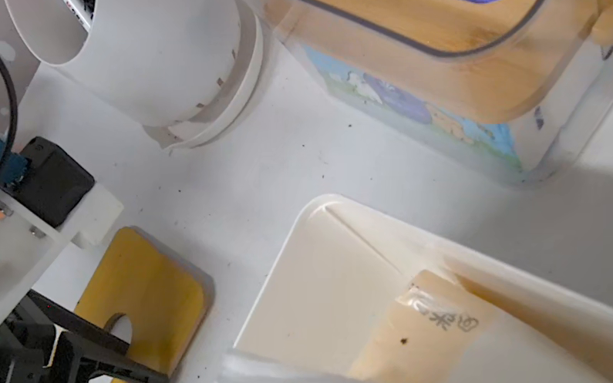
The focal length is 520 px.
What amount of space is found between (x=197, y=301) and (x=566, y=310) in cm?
24.7

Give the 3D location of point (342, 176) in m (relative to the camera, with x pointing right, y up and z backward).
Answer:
(0.023, 0.007, -0.317)

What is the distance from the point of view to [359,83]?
291 millimetres

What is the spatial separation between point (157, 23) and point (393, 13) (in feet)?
0.480

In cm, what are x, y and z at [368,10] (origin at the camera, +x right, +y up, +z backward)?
(3.1, 7.9, -25.9)

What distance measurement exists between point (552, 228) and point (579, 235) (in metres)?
0.012

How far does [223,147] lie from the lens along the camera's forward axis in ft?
1.267

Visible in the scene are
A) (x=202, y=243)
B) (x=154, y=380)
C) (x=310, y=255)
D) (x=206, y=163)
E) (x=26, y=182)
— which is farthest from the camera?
(x=206, y=163)

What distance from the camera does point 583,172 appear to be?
0.241 m

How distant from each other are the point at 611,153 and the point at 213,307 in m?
0.238

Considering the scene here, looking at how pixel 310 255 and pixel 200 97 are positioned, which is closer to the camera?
pixel 310 255

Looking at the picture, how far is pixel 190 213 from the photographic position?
37.8cm

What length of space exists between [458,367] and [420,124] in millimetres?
146

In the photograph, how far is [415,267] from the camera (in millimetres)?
202

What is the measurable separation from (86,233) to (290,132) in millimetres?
144

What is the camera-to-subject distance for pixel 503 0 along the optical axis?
21.9 cm

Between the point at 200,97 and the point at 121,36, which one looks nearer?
the point at 121,36

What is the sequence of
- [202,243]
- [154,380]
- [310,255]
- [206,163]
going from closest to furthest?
[310,255], [154,380], [202,243], [206,163]

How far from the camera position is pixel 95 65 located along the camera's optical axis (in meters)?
0.323

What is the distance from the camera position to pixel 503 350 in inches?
6.51

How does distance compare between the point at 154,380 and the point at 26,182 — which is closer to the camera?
the point at 26,182

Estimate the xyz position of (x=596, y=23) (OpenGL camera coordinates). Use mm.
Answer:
(107, 56, -195)

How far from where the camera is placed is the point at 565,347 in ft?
0.587
